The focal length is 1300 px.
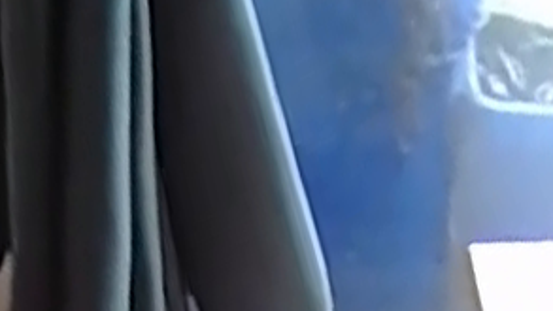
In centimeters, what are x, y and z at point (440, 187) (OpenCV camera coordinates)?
(14.5, 2.8, 114.3)

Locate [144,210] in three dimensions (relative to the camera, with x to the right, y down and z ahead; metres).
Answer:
(-0.062, 0.026, 0.612)

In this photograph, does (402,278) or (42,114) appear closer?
(42,114)

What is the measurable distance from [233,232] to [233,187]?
29mm

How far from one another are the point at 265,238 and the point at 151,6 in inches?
5.81

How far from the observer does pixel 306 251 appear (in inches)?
26.73

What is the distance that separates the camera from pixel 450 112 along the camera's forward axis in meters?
1.105

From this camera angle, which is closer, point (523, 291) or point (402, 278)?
point (523, 291)

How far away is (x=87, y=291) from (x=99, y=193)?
0.209ft

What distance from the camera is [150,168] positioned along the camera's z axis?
60.2 cm

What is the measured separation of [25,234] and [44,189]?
0.043 meters

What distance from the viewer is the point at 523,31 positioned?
131.9cm

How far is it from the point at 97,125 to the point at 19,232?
3.75 inches

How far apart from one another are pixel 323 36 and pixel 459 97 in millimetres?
287

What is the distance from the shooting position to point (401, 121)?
106.1 centimetres

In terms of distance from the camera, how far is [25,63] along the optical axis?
52.8cm

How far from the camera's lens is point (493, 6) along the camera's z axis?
1.304 metres

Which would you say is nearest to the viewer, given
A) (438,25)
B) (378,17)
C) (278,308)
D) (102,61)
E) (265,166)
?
(102,61)

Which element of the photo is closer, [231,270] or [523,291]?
[523,291]

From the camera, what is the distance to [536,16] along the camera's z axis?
54.24 inches

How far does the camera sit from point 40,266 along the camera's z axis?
2.106ft

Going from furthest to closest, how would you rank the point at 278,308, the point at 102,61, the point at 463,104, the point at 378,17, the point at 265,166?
1. the point at 463,104
2. the point at 378,17
3. the point at 278,308
4. the point at 265,166
5. the point at 102,61

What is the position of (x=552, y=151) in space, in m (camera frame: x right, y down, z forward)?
(0.261, -0.004, 1.220)
